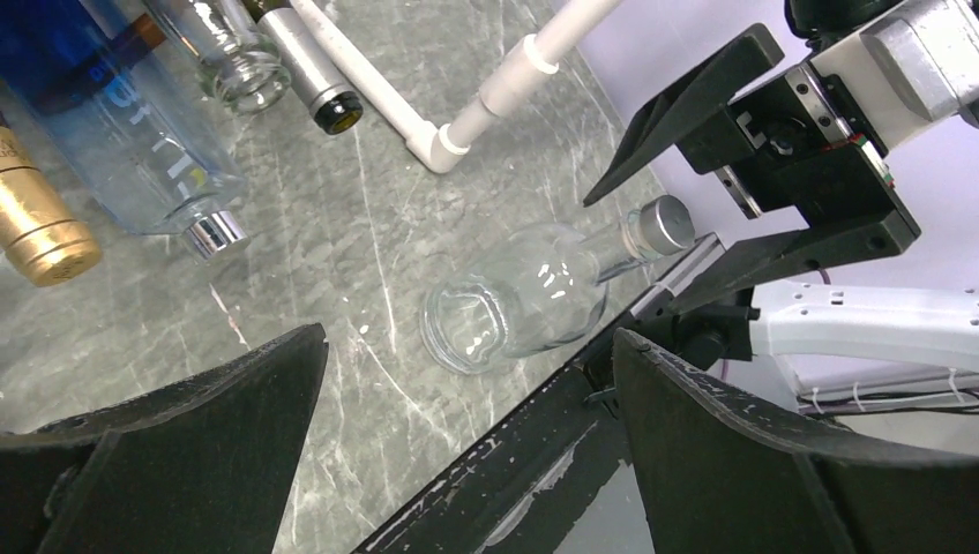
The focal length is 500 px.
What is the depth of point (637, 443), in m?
0.125
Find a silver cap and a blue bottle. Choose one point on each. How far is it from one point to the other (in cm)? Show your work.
Silver cap: pixel (215, 236), depth: about 29.1 cm
Blue bottle: pixel (137, 143), depth: about 30.8 cm
Offset in the image plane: about 8.3 cm
Depth offset = 30.8 - 29.1 = 1.7 cm
Distance = sqrt(offset in the image plane^2 + depth offset^2) = sqrt(8.3^2 + 1.7^2) = 8.5 cm
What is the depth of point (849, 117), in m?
0.236
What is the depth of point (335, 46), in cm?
46.0
